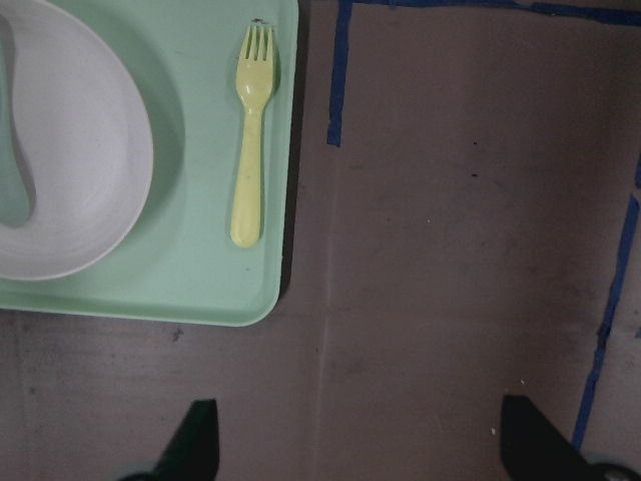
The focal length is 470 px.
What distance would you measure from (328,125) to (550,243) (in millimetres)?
205

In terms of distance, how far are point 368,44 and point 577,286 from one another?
0.261 metres

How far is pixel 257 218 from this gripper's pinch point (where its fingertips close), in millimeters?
227

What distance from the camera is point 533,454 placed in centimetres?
12.3

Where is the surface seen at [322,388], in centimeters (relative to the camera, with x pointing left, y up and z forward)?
(0.0, -12.8, 40.8)

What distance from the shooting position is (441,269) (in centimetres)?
38.5

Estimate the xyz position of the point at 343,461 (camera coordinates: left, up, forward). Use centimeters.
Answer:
(-1.9, -20.1, 42.5)

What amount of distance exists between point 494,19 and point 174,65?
24.1cm

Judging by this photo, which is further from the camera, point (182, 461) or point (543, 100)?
point (543, 100)

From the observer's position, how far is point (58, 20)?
327mm

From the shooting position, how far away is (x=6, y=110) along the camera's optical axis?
0.344 m

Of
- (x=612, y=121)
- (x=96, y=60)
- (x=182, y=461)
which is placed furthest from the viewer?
(x=612, y=121)

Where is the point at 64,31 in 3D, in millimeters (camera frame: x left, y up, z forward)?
(185, 151, 333)

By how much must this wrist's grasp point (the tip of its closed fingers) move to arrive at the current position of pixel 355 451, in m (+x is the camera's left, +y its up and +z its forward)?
(-0.018, -0.133, 0.262)

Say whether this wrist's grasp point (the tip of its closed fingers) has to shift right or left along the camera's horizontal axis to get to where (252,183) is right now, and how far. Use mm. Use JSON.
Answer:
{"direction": "left", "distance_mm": 65}

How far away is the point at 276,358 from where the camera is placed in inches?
15.78

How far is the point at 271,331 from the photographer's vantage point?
0.395m

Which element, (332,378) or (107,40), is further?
(332,378)

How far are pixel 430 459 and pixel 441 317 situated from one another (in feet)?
0.456

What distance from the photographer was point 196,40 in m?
0.348

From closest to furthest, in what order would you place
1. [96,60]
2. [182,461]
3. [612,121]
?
[182,461], [96,60], [612,121]

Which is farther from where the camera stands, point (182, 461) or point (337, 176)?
point (337, 176)

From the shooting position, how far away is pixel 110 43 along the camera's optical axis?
1.135ft

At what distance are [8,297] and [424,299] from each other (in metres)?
0.345

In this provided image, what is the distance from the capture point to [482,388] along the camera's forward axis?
0.410m

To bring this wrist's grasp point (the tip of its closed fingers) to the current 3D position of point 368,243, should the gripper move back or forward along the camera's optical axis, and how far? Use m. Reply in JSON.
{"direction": "forward", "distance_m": 0.219}

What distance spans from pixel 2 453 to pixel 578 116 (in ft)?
1.867
